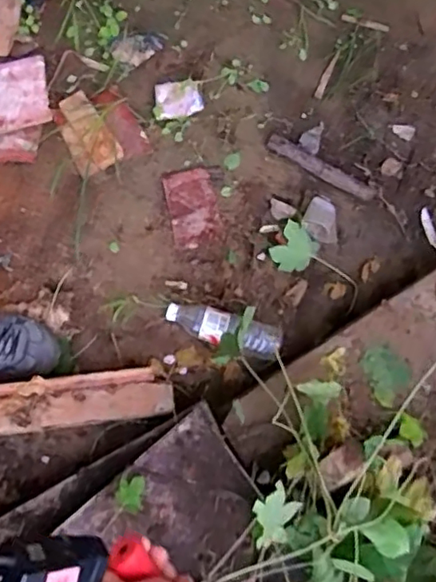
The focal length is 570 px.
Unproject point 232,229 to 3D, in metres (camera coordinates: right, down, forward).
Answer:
(0.029, -0.133, 1.210)

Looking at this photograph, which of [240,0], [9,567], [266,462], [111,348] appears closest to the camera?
[9,567]

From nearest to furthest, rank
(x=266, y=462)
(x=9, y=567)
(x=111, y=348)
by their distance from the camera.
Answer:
(x=9, y=567), (x=266, y=462), (x=111, y=348)

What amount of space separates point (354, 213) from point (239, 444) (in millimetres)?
523

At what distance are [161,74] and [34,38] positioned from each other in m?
0.314

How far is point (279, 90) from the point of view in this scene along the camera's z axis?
128.3 centimetres

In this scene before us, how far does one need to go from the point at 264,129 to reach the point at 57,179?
0.477 meters

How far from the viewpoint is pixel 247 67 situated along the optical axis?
128.2cm

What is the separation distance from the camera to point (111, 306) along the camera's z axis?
3.789ft

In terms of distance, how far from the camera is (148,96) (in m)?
1.258

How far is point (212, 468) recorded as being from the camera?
3.240ft

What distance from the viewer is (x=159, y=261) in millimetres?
1191

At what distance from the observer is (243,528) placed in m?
0.959

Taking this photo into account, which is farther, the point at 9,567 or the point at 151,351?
the point at 151,351

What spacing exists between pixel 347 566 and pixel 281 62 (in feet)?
3.204

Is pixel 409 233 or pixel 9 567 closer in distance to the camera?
pixel 9 567

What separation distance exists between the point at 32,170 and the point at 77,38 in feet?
1.117

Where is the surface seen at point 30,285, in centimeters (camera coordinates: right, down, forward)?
(-37.8, -1.6, 115.9)

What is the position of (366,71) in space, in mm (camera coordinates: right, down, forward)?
(354, -521, 1307)

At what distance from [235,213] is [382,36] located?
59.9 centimetres

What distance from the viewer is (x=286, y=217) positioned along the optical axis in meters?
1.214

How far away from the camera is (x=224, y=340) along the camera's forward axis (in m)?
1.143
